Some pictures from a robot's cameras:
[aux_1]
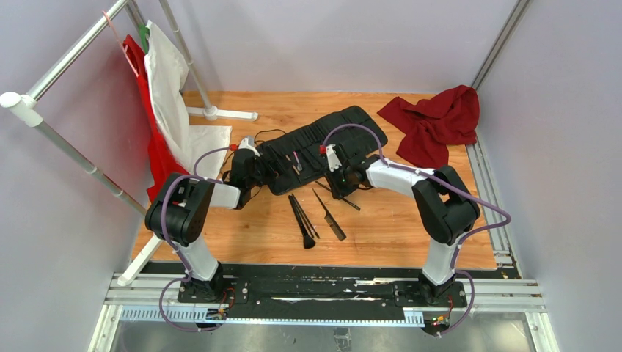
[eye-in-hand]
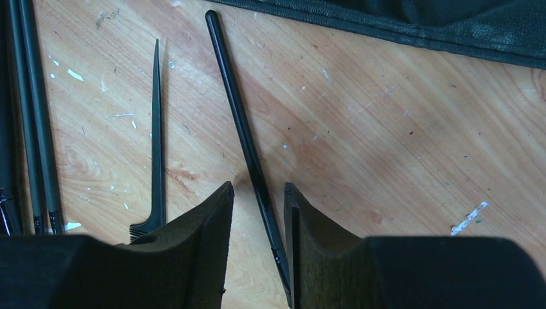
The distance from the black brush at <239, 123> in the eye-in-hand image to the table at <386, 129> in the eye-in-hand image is 7.2 centimeters.
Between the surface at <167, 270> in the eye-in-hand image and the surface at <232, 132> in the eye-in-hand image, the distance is 9.7 centimeters.
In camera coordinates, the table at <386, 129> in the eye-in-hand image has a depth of 13.3 centimeters.
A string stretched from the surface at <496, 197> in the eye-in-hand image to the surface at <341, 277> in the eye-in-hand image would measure 13.9 centimeters.
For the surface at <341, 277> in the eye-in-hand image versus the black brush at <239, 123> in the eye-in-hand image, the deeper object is the black brush at <239, 123> in the eye-in-hand image.
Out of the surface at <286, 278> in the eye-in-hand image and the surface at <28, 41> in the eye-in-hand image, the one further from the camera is the surface at <286, 278> in the eye-in-hand image.
